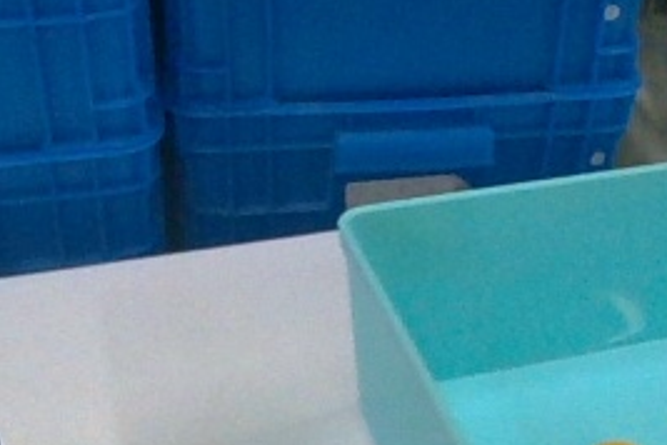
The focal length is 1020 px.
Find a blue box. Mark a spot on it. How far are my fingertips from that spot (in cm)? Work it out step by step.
Where the fingertips would meet: at (428, 435), depth ≈ 10.0 cm
Blue box: at (261, 173), depth ≈ 66.1 cm
Forward = object depth − fingertip depth = 66.1 − 10.0 = 56.1 cm
Right of the fingertips ≈ -6.0 cm
Down from the fingertips ≈ -4.4 cm
Total distance = √(forward² + right² + down²) = √(56.1² + (-6.0)² + (-4.4)²) = 56.6 cm
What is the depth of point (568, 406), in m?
0.468
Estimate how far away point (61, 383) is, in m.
0.487
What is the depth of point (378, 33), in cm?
63.0
